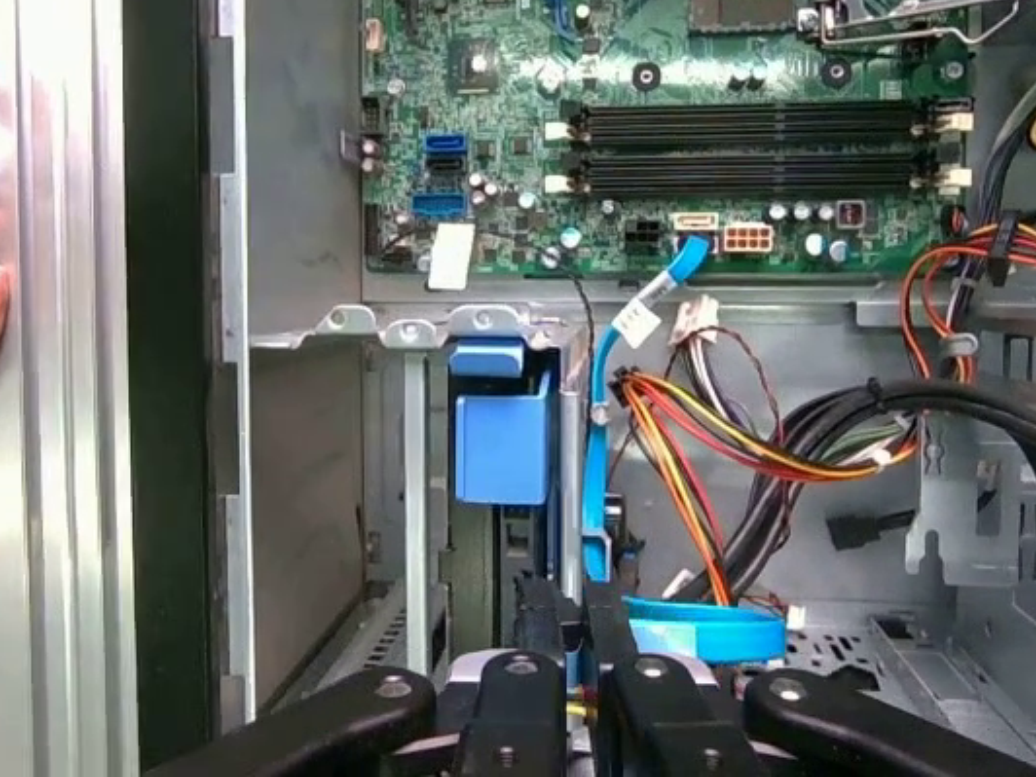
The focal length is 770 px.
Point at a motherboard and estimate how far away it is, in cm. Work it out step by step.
Location: (639, 45)
Opposite edges: (363, 60), (970, 60)
Size in the image = 970 - 363 = 607 px
Real size: about 24.8 cm
Depth = focal length * real size / size in the image = 770 * 24.8 / 607 = 31.5 cm
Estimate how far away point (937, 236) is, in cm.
30.6
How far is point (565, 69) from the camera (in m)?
0.321
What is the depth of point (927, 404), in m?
0.262
